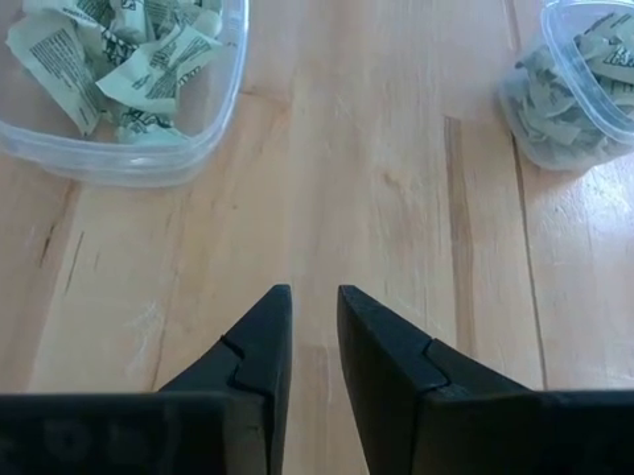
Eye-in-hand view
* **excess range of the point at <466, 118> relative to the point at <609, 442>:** 21.5 centimetres.
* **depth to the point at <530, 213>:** 24.3 centimetres.
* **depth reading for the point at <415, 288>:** 20.8 centimetres.
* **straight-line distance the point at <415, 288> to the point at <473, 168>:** 8.1 centimetres.
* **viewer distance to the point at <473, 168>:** 24.3 centimetres.
